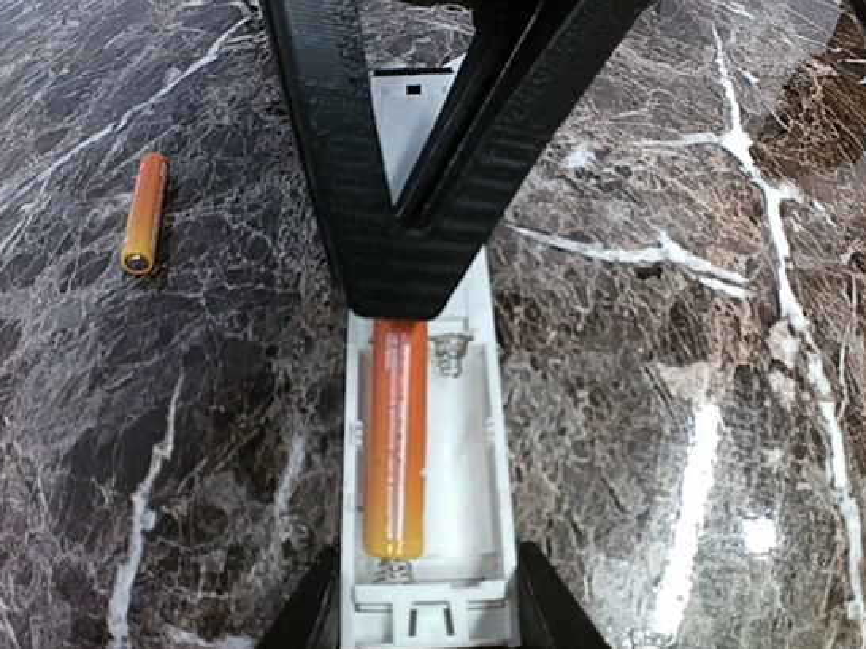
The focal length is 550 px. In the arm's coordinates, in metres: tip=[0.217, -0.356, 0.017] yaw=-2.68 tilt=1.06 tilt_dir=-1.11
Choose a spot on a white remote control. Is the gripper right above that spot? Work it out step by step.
White remote control: at (463, 502)
Spot straight below the gripper: (431, 568)
Error right in the picture: about 0.006 m
Error up in the picture: about 0.010 m
Picture right, in the arm's axes = (cos(yaw), sin(yaw)) = (cos(-2.68), sin(-2.68)) = (-0.895, -0.445)
Picture up, in the arm's axes = (-sin(yaw), cos(yaw)) = (0.445, -0.895)
Move = error right * picture right + error up * picture up = 0.006 * (-0.895, -0.445) + 0.010 * (0.445, -0.895) = (-0.001, -0.012) m
Goal = tip + move = (0.217, -0.356) + (-0.001, -0.012) = (0.216, -0.368) m
Distance to move = sqrt((-0.001)^2 + (-0.012)^2) = 0.012 m
Lined up (within 0.02 m)? 0.012 < 0.02, so yes
